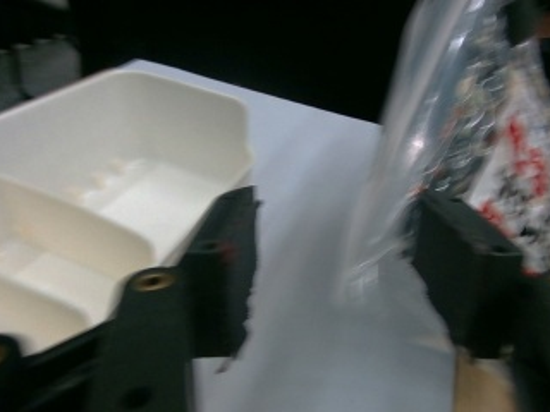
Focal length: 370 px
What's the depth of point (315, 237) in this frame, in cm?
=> approx. 32.4 cm
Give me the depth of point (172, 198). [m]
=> approx. 0.348 m
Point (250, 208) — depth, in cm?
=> approx. 9.7 cm
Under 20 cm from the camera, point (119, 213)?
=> no
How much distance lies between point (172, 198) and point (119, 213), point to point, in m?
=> approx. 0.046 m
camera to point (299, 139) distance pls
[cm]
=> approx. 45.0 cm
